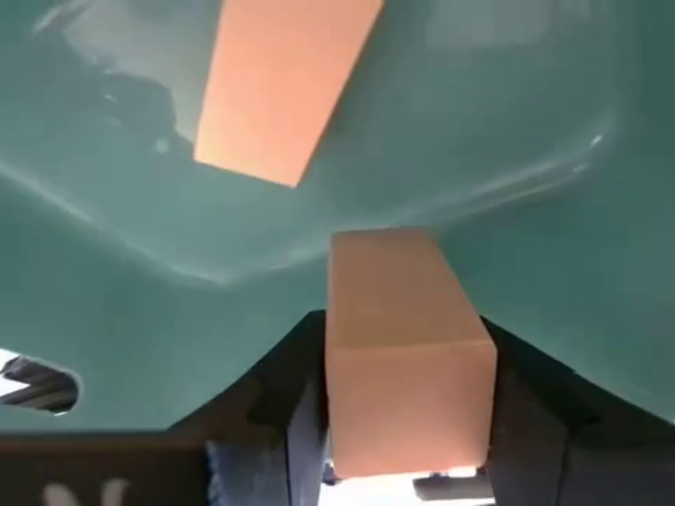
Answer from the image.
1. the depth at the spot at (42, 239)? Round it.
0.16 meters
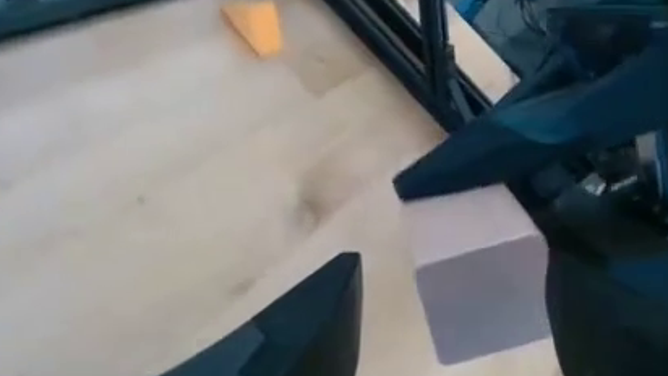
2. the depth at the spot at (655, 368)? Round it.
0.06 meters
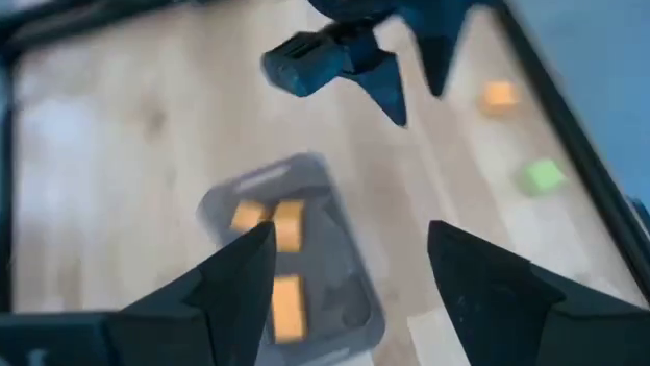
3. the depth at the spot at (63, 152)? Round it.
0.49 meters
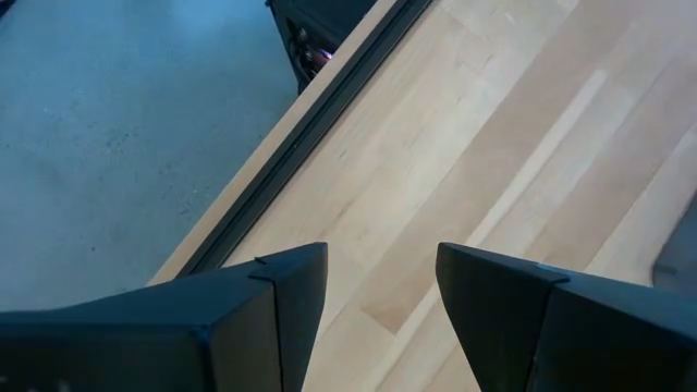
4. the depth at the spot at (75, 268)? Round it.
1.11 meters
